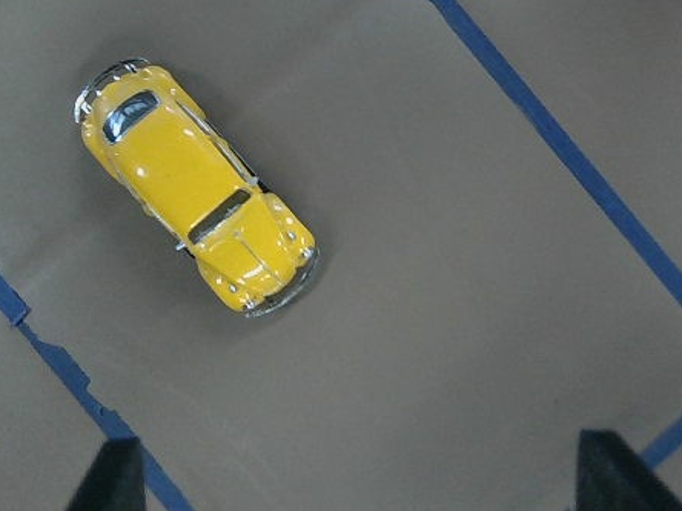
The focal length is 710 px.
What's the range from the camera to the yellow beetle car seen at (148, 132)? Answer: Estimated at 28.8 centimetres.
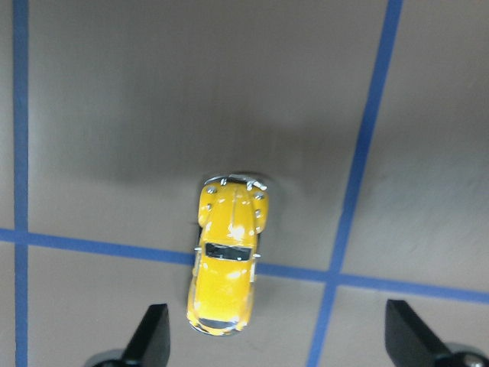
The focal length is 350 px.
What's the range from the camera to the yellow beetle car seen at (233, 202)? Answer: Estimated at 22.6 centimetres.
